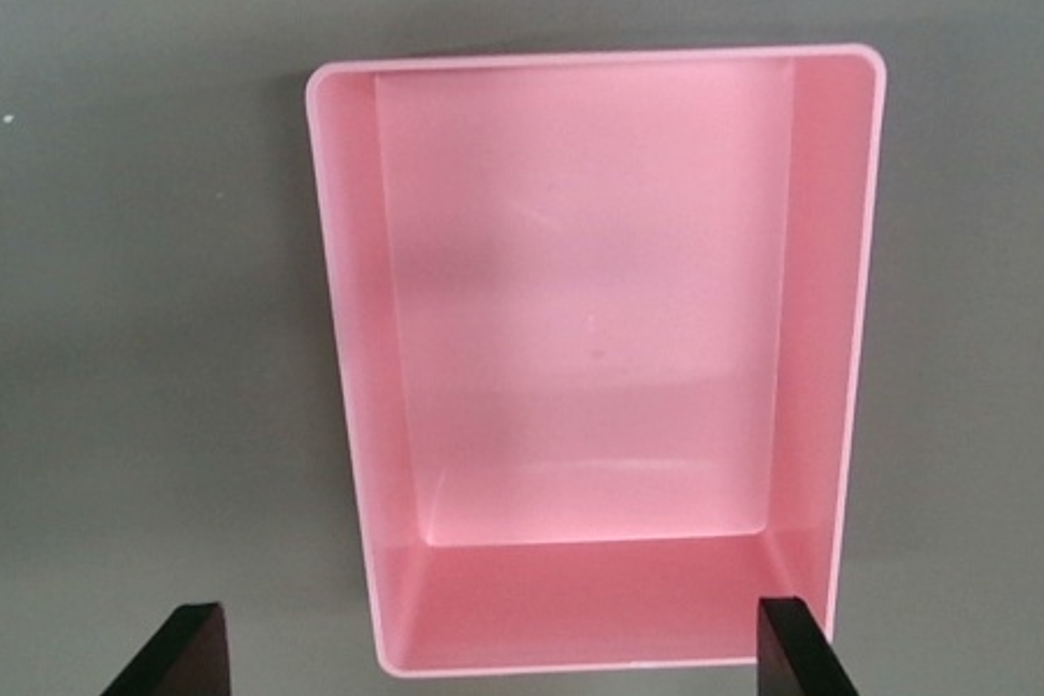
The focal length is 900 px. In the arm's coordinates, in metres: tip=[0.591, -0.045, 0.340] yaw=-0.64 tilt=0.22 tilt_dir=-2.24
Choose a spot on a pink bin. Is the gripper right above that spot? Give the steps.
Pink bin: at (597, 258)
Going straight down, the gripper lands at: (530, 186)
Error right in the image ≈ 0.036 m
Error up in the image ≈ -0.042 m
Image right, in the arm's axes = (cos(yaw), sin(yaw)) = (cos(-0.64), sin(-0.64)) = (0.802, -0.597)
Image up, in the arm's axes = (-sin(yaw), cos(yaw)) = (0.597, 0.802)
Move = error right × image right + error up × image up = 0.036 × (0.802, -0.597) + (-0.042) × (0.597, 0.802) = (0.004, -0.055) m
Goal = tip + move = (0.591, -0.045) + (0.004, -0.055) = (0.595, -0.100) m
Length of the move = √(0.004² + (-0.055)²) = 0.055 m
Lined up (within 0.02 m)? 0.055 ≥ 0.02, so no
